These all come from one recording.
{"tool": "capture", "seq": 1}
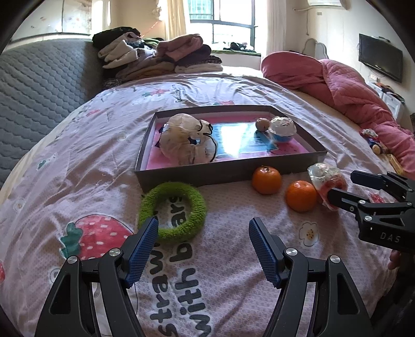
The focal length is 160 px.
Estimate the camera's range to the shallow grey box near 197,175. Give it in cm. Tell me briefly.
The depth is 19.8 centimetres.
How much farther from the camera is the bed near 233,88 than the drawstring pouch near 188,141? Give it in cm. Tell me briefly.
35.1 centimetres more distance.
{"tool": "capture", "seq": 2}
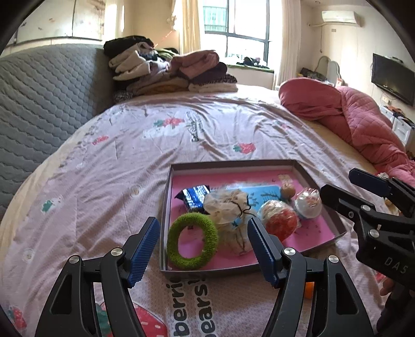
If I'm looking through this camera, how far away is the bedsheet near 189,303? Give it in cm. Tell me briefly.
Roughly 15.5 centimetres from the viewpoint.
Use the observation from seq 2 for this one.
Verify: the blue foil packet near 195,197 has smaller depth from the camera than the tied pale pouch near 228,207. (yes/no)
No
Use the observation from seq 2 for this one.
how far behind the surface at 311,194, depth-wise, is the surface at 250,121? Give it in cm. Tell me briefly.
35.6 centimetres farther.
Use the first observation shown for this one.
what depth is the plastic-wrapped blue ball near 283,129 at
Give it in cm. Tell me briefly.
24.2 centimetres.
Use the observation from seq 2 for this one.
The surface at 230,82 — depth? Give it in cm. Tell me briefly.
Roughly 109.7 centimetres.
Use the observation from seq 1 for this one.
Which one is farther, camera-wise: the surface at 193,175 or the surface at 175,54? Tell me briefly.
The surface at 175,54 is further.
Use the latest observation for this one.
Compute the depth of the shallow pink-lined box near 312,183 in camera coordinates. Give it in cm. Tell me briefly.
Roughly 29.5 centimetres from the viewpoint.
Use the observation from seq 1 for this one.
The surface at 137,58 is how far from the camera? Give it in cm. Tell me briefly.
About 89.7 centimetres.
